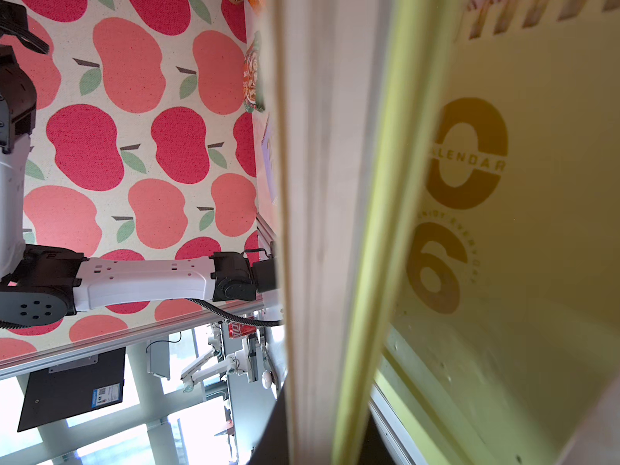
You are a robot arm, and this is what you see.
Q: In terms of distance from the camera, does the surface at (77, 340) exceed the surface at (90, 60)?
A: Yes.
Q: Of the surface at (224, 153) and the surface at (216, 257), which has the smaller depth?
A: surface at (216, 257)
Q: Can you tell if the surface at (208, 161) is more than 400 mm away from the camera?
A: Yes.
Q: If you stretched a string from the surface at (208, 161) straight to the surface at (216, 257), how long would it be? (Unit: millimetres) Leave out the unit.
A: 358
Q: Guess how far the surface at (161, 222) is from the lens. (Unit: millimetres) Leave out the unit.
A: 753
